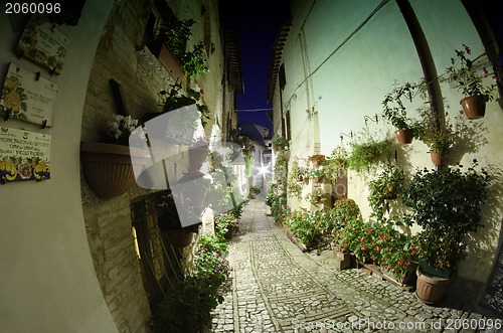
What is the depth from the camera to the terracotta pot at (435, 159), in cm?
390.8
